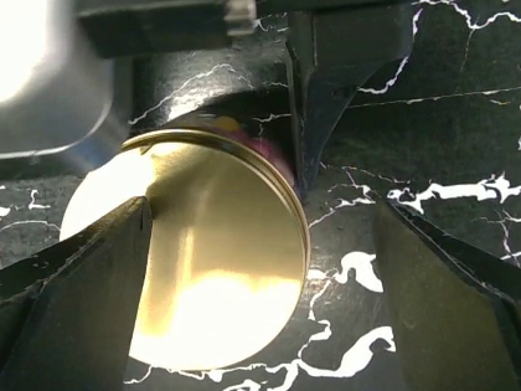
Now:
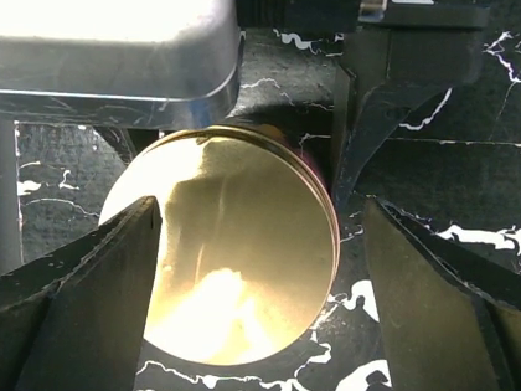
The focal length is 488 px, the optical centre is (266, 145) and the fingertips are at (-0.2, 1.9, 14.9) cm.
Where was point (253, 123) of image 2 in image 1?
[210, 117]
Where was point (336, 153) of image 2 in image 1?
[295, 136]
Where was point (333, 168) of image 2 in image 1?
[294, 151]
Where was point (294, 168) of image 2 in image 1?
[248, 163]
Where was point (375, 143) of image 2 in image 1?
[330, 122]
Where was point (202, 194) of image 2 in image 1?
[166, 199]
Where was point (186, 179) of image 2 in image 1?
[148, 186]
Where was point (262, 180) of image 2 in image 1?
[220, 179]
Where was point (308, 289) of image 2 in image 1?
[290, 277]
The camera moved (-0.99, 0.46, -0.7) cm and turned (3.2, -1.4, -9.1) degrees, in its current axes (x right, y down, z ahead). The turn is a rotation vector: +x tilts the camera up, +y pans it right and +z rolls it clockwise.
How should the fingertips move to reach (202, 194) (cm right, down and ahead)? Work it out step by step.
Match in image 1: (166, 199)
Lens distortion: small
Without the rotation = (166, 199) rotated by (-3.2, 1.4, 9.1) degrees = (168, 211)
Shift in x = 168 − 202 = -34 px
Pixels from centre = 168 − 266 = -98 px
Depth = (focal length × move right − pixels from centre × move ahead) / shift = (488 × (-0.99) − (-98) × (-0.7)) / (-34) = (-483.12 − 68.6) / (-34) = -551.72 / (-34) = 16.2 cm
Right of the camera = (x − centre x) × depth / focal length = (202 − 266) × 16.2 / 488 = -2.1 cm
Down from the camera = (y − centre y) × depth / focal length = (194 − 145) × 16.2 / 488 = 1.6 cm
Offset = (right, down, depth) − fingertips = (-2.1, 1.6, 16.2) − (-0.2, 1.9, 14.9) = (-1.9, -0.3, 1.3) cm
Would closing now pinch that exact spot? maybe
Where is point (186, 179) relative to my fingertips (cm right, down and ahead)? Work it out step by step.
Match in image 1: (148, 186)
Lens distortion: small
Without the rotation = (148, 186) rotated by (-3.2, 1.4, 9.1) degrees = (153, 195)
Shift in x = 153 − 186 = -33 px
Pixels from centre = 153 − 266 = -113 px
Depth = (focal length × move right − pixels from centre × move ahead) / shift = (488 × (-0.99) − (-113) × (-0.7)) / (-33) = (-483.12 − 79.1) / (-33) = -562.22 / (-33) = 17.0 cm
Right of the camera = (x − centre x) × depth / focal length = (186 − 266) × 17.0 / 488 = -2.8 cm
Down from the camera = (y − centre y) × depth / focal length = (179 − 145) × 17.0 / 488 = 1.2 cm
Offset = (right, down, depth) − fingertips = (-2.8, 1.2, 17.0) − (-0.2, 1.9, 14.9) = (-2.6, -0.7, 2.1) cm
Would closing now pinch that exact spot? no
